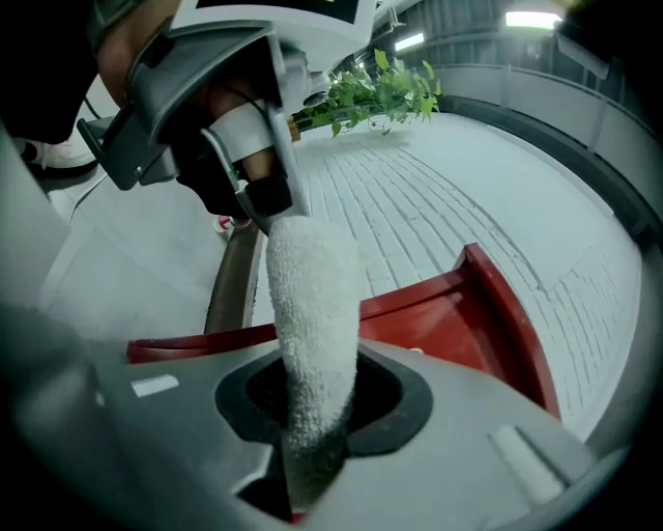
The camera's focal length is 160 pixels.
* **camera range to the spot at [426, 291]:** 5.1 inches
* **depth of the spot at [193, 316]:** 14.1 inches
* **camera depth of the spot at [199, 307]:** 15.4 inches
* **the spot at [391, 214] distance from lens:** 20.9 inches
